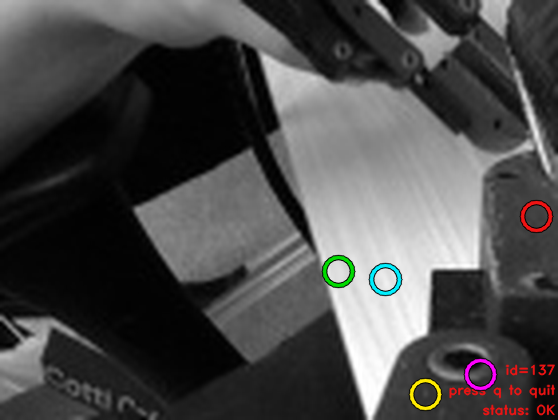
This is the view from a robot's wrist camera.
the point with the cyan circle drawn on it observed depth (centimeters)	35.0
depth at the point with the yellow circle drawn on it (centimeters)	6.7
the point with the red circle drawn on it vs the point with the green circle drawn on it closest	point with the red circle drawn on it
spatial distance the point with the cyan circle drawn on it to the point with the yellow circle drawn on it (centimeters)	28.5
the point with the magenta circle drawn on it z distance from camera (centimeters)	6.9
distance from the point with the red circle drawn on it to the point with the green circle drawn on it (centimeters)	28.5
